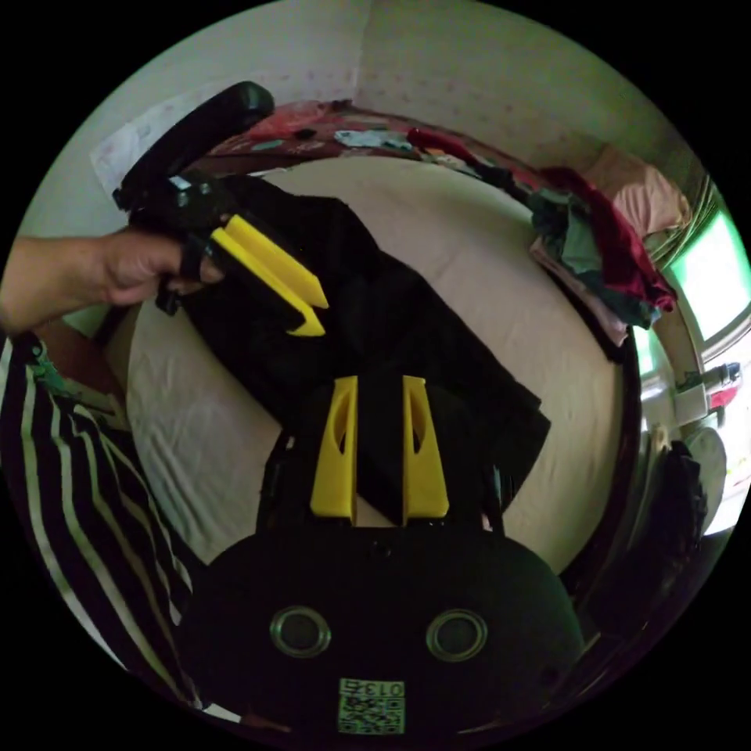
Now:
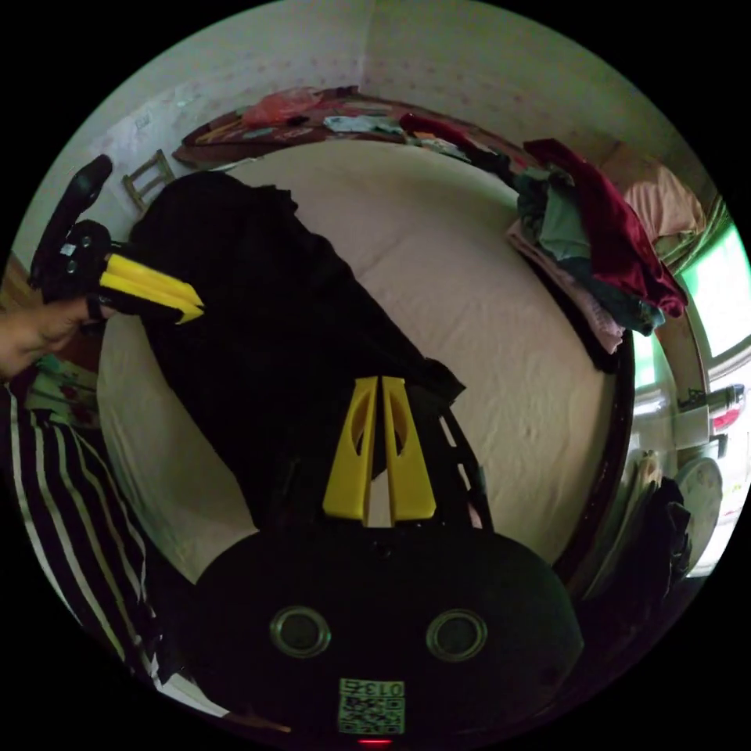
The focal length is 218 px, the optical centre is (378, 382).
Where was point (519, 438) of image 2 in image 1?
[565, 418]
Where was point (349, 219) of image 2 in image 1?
[405, 235]
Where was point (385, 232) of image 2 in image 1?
[439, 249]
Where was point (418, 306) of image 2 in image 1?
[481, 315]
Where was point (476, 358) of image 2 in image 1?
[528, 356]
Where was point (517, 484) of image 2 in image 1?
[568, 456]
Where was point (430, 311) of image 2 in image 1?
[490, 319]
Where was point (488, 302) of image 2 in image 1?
[528, 310]
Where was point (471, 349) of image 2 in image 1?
[523, 349]
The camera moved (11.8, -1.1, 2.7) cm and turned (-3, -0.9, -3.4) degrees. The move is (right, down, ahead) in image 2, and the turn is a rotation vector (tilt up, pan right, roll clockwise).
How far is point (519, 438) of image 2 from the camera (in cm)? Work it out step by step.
In image 1: (565, 418)
Lens distortion: too large to triangulate
Depth by eye ~ 24.4 cm
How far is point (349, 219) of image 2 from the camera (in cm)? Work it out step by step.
In image 1: (405, 235)
Lens distortion: too large to triangulate
Depth by eye ~ 30.0 cm
